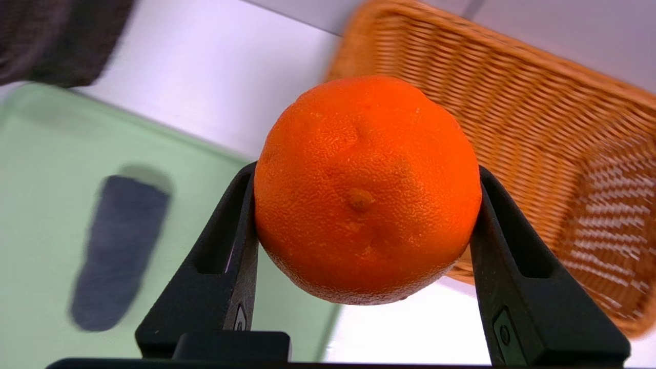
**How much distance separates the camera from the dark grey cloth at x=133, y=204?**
27.9 centimeters

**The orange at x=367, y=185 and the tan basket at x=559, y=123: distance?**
30.8 centimeters

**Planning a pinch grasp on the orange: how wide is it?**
6.4 centimeters

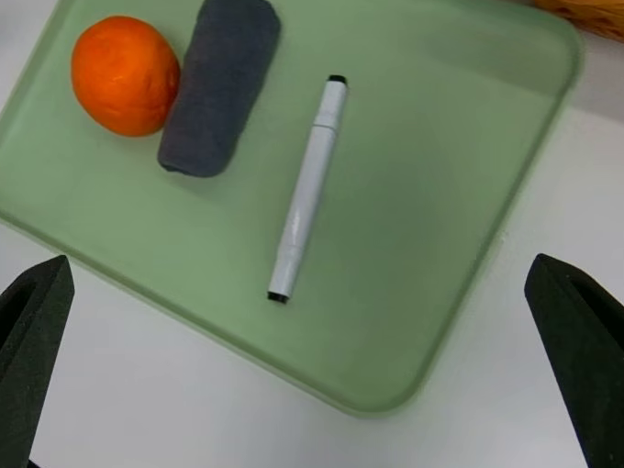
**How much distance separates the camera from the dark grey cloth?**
37.7 centimeters

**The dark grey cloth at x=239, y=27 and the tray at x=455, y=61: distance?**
13.9 centimeters

